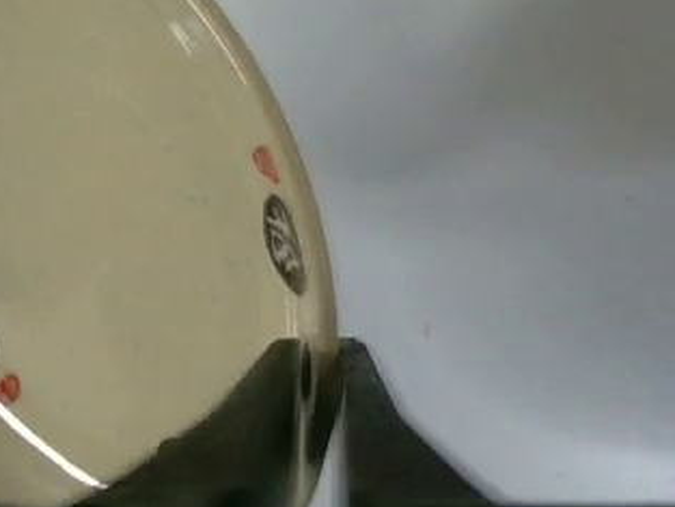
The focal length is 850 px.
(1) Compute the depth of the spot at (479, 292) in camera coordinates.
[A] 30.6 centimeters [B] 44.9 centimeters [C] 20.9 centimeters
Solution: [A] 30.6 centimeters
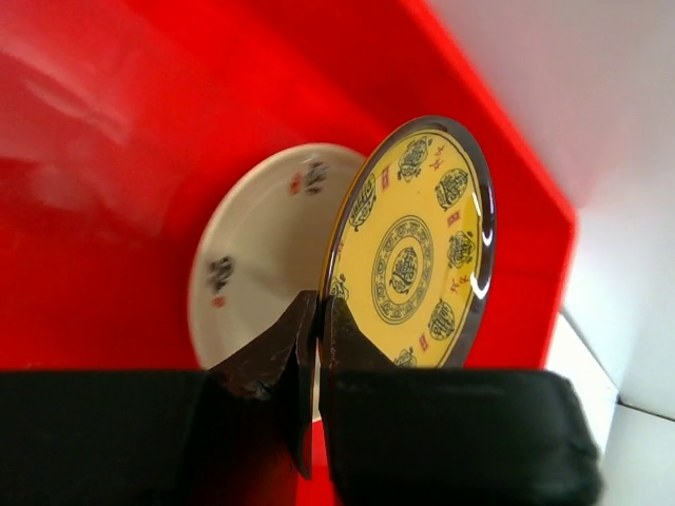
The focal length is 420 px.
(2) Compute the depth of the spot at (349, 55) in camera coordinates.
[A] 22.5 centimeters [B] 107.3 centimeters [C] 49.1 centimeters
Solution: [A] 22.5 centimeters
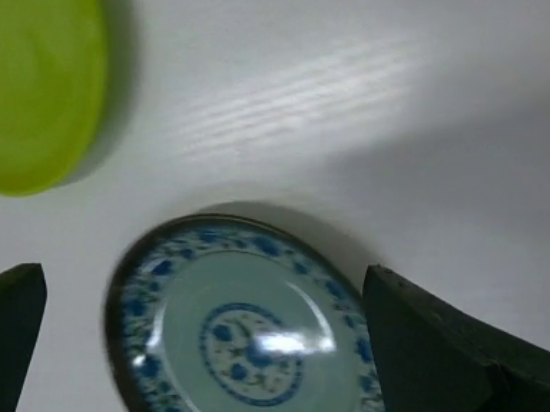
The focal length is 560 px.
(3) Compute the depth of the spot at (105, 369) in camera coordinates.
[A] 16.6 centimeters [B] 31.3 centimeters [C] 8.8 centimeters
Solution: [B] 31.3 centimeters
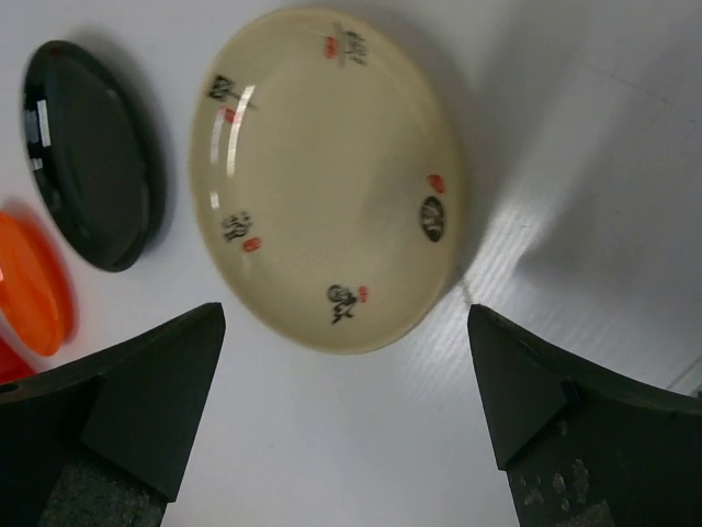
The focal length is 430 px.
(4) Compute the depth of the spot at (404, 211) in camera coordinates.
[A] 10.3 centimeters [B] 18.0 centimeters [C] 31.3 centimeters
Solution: [B] 18.0 centimeters
